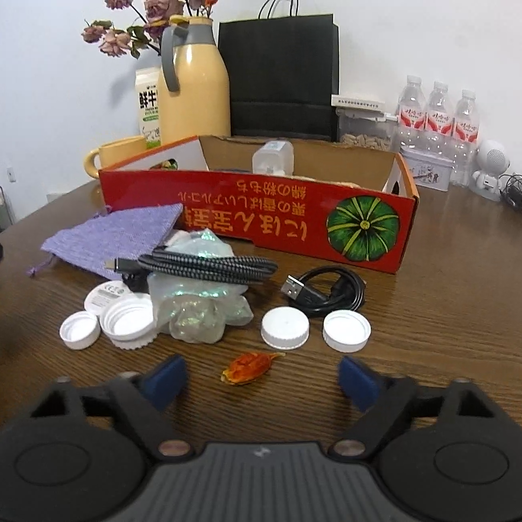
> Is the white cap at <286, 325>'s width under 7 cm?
Yep
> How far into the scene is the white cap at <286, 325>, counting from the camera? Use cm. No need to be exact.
18 cm
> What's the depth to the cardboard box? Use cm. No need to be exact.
22 cm
